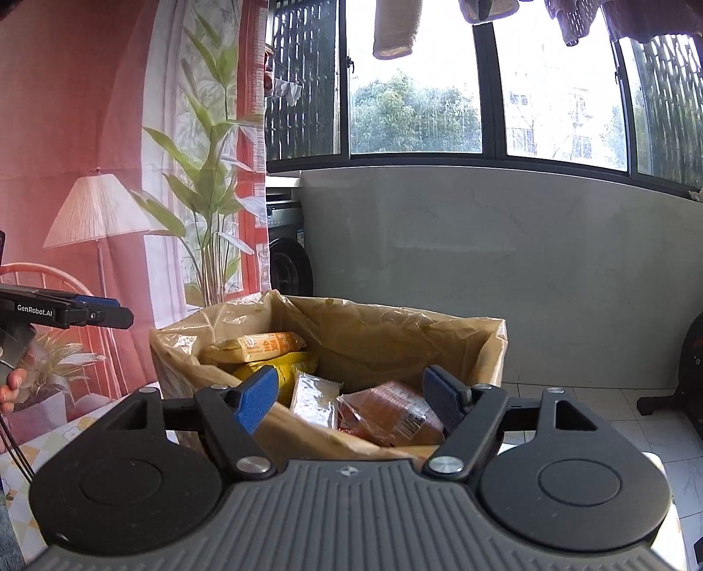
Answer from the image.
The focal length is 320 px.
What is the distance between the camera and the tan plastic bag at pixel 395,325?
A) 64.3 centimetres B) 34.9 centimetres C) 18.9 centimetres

B) 34.9 centimetres

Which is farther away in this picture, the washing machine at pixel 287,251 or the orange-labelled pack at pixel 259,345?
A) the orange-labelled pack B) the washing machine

B) the washing machine

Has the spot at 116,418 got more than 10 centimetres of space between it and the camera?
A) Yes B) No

B) No

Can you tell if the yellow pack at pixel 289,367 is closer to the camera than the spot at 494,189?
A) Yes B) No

A) Yes

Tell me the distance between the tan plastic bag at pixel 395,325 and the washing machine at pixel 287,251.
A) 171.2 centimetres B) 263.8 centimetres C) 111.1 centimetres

C) 111.1 centimetres

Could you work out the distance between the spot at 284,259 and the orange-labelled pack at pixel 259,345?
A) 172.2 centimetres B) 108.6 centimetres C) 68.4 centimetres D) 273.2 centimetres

B) 108.6 centimetres

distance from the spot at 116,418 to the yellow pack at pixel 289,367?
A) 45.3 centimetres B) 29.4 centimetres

B) 29.4 centimetres

